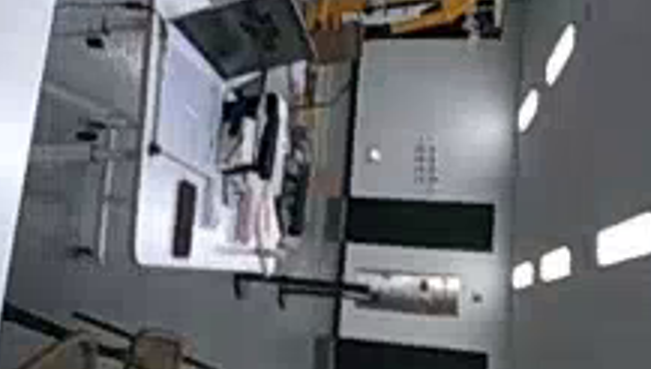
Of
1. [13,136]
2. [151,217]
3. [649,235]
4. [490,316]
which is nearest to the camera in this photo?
[13,136]

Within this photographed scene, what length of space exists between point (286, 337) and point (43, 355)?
5718 mm

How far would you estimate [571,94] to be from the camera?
7.415m

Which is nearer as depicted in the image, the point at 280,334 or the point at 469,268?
the point at 280,334

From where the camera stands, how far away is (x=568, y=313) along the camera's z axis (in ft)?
22.654

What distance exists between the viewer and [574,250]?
269.01 inches

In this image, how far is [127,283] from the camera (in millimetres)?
2873

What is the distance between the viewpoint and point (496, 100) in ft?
35.880

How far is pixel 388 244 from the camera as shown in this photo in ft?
35.792

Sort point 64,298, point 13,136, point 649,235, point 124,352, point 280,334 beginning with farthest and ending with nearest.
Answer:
point 280,334
point 649,235
point 64,298
point 124,352
point 13,136

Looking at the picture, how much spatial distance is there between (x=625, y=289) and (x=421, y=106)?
635.7cm

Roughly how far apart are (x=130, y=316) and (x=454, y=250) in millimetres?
8310

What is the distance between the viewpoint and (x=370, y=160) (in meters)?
11.165

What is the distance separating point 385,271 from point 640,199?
6097 mm

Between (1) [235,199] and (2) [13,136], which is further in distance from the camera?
(1) [235,199]

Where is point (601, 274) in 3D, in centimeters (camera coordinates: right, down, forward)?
(228.4, 76.4, 583.0)

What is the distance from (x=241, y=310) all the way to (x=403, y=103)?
694.6 cm

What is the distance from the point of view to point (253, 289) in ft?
17.501

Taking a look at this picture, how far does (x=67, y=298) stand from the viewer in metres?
2.374

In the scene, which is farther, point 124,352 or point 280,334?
point 280,334

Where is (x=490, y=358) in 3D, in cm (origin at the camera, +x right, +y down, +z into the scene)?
(246.8, 267.1, 1033.9)

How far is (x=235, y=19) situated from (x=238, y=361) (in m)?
4.127

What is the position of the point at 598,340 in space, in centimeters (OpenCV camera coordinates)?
(223.4, 130.5, 574.4)
